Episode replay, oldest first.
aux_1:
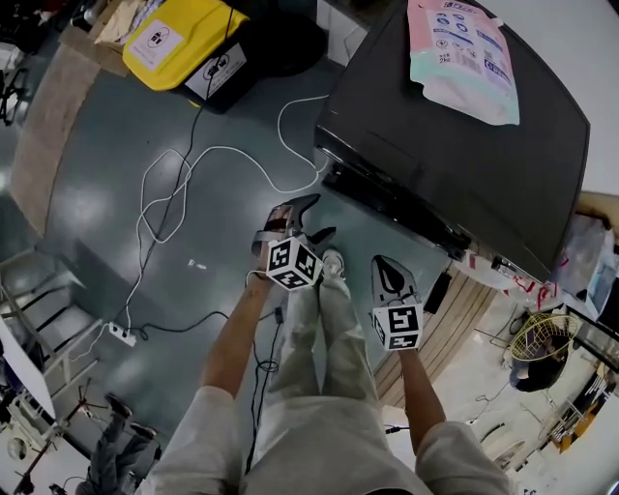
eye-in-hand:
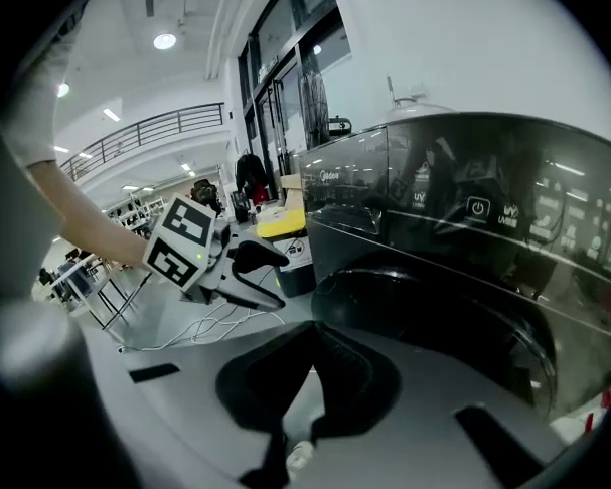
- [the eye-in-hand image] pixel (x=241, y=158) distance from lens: 2.67 m
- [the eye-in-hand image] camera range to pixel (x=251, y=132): 3.22 m
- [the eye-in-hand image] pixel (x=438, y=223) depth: 0.11 m
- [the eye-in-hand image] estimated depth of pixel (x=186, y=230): 0.14 m
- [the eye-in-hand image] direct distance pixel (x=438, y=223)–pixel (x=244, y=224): 3.56 m
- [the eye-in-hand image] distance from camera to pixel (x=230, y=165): 4.32 m
